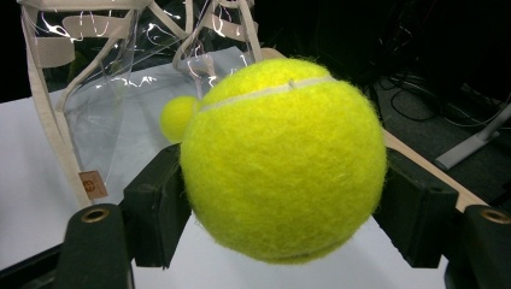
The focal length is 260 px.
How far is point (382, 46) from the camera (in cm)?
157.6
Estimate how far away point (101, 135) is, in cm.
36.0
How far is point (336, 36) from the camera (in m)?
1.49
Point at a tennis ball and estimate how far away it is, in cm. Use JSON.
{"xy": [282, 159], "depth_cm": 6.3}
